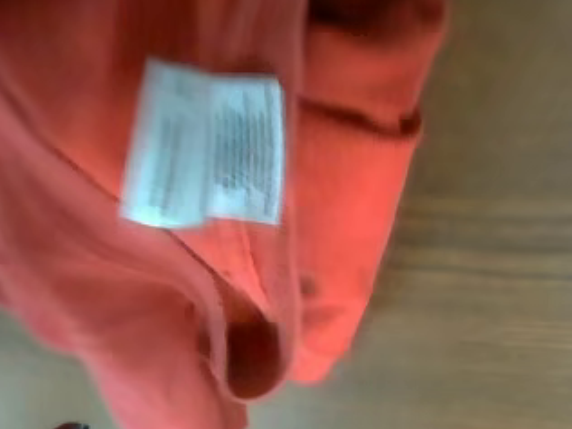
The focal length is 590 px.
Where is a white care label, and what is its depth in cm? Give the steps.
Position in the image: (205, 160)
Edges: (133, 141), (284, 161)
Apparent span = √((284 − 133)² + (161 − 141)²) = 152 px
Actual span ≈ 3.5 cm
Depth = focal length × actual span / apparent span = 590 × 3.5 / 152 = 13.6 cm
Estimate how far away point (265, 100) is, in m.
0.140
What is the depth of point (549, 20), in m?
0.151
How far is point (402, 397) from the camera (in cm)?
23.6
